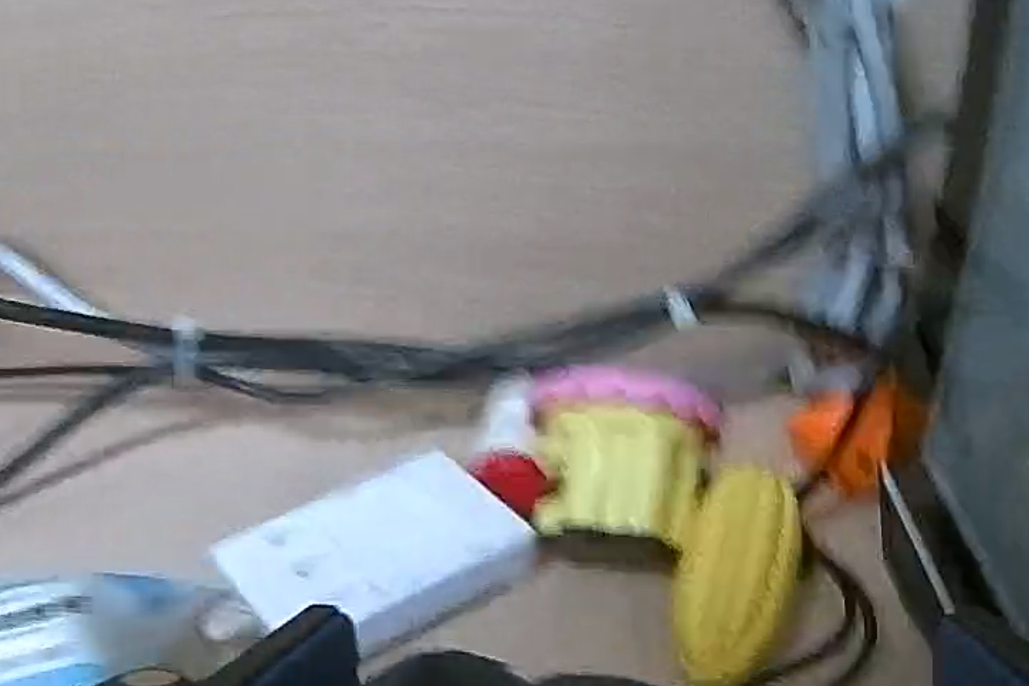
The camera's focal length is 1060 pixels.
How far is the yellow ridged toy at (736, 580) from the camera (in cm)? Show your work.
True size ≈ 3.4 cm
Edges: (673, 566), (798, 595)
Size in the image = √((798 − 673)² + (595 − 566)²) = 128 px
Depth = focal length × true size / size in the image = 1060 × 3.4 / 128 = 28.2 cm
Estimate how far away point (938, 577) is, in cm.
27.0
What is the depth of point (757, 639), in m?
0.262
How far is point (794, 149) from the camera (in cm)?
34.4
